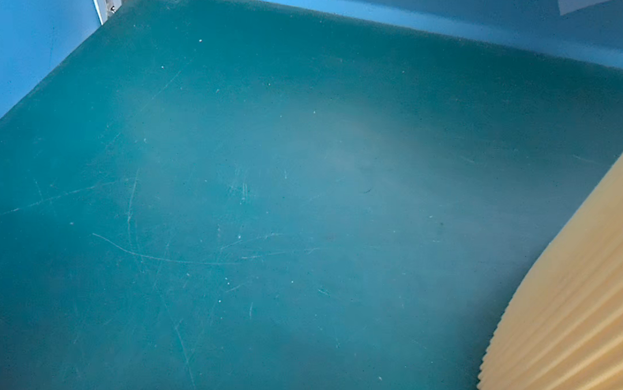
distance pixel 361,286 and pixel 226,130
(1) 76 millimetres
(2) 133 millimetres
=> (2)
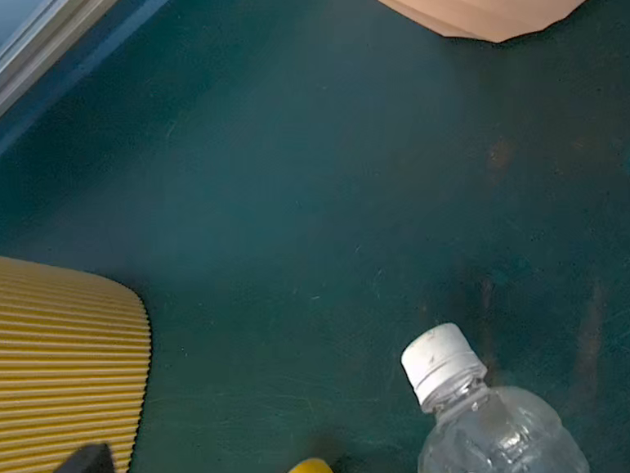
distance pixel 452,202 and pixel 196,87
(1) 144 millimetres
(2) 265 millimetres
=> (2)
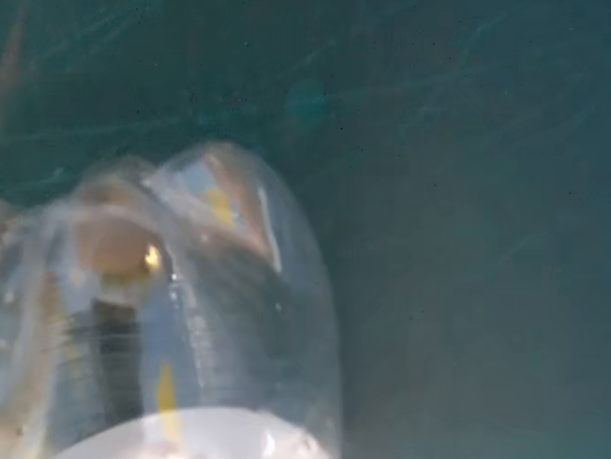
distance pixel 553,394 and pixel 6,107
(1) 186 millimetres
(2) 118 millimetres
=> (2)
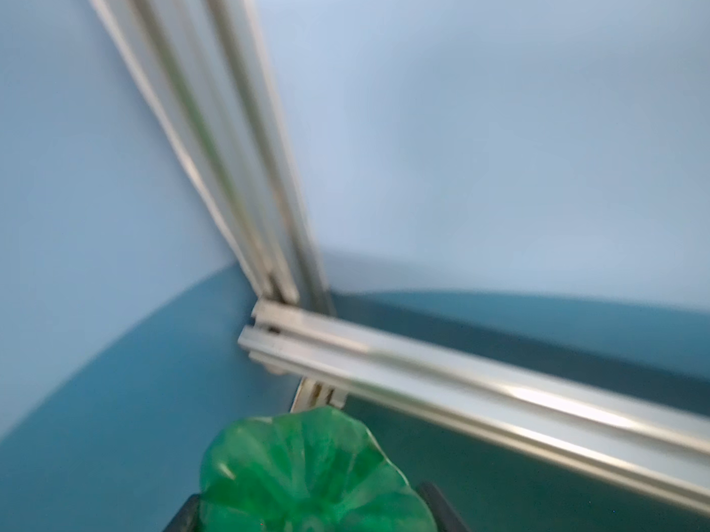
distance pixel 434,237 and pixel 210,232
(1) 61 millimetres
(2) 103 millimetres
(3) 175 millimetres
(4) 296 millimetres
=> (2)
